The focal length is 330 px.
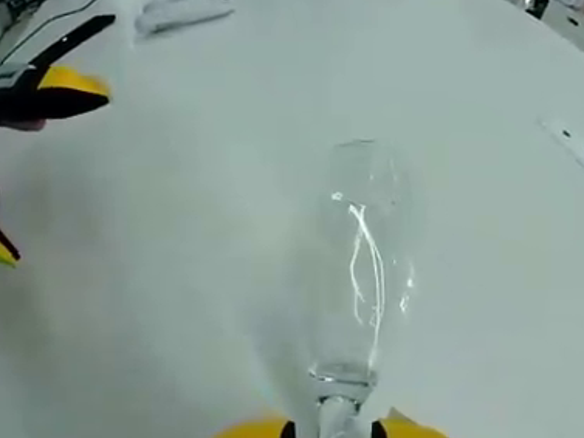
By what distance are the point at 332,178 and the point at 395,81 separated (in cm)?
15.2

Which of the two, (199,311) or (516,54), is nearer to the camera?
(199,311)

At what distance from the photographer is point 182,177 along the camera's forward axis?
0.21 m

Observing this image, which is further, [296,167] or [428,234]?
[296,167]

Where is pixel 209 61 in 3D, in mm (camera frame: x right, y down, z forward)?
(-88, -165, 306)

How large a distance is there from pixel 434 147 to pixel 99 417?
11.20 inches

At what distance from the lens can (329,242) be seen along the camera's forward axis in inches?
7.26

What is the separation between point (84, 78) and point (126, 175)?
3.29 inches

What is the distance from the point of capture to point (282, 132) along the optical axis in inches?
9.35

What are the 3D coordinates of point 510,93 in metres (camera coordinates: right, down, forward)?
(0.249, -0.159, 0.304)

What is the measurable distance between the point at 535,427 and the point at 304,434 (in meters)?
0.13

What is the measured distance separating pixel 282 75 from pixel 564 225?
27.7 cm

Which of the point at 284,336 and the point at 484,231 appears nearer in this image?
the point at 284,336

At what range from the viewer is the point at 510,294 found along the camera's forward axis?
0.16m

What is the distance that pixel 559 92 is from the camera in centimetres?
33.9

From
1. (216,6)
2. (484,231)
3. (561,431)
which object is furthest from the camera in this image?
(216,6)

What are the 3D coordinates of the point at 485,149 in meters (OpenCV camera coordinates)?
(0.160, -0.064, 0.238)

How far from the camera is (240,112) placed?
25.2cm

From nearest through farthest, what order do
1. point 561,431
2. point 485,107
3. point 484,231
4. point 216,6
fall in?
point 561,431
point 484,231
point 485,107
point 216,6

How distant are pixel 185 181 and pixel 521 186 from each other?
253 millimetres

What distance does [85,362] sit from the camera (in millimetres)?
142

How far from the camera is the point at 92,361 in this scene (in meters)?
0.14

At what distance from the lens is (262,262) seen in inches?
6.97
